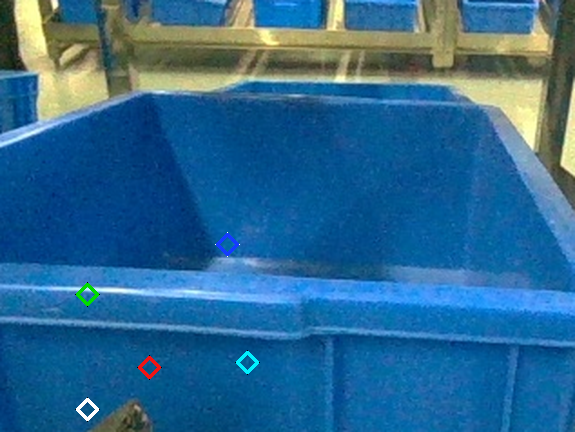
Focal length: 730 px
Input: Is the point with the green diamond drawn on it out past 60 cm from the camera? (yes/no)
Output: no
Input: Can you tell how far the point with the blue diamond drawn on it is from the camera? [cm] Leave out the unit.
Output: 76.7
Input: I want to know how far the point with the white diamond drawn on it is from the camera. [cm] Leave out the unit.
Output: 29.0
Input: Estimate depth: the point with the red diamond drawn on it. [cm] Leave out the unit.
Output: 27.8
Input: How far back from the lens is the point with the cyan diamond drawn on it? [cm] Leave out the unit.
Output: 26.9
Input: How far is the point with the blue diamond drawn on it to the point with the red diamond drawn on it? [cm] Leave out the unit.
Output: 49.0
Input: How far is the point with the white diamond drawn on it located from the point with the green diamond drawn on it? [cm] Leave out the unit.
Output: 5.7
